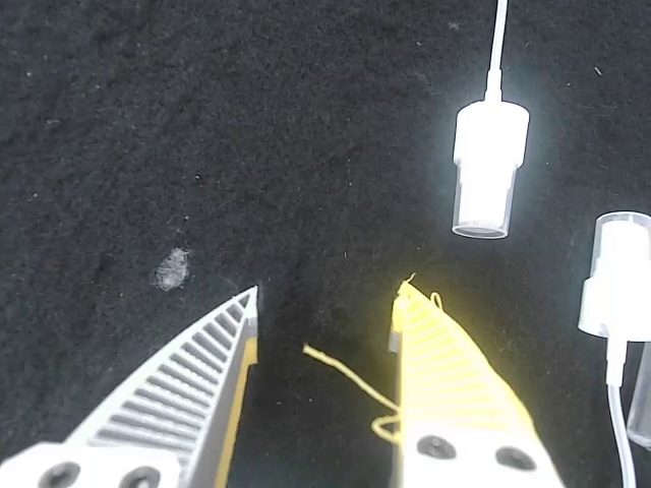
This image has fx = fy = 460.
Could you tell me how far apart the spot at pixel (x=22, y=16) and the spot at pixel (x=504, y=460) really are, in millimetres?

175 millimetres

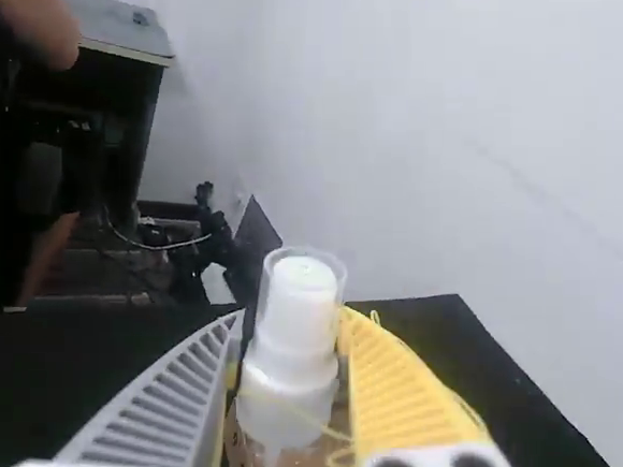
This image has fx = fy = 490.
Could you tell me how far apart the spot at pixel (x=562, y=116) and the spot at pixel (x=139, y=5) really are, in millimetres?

1394 millimetres

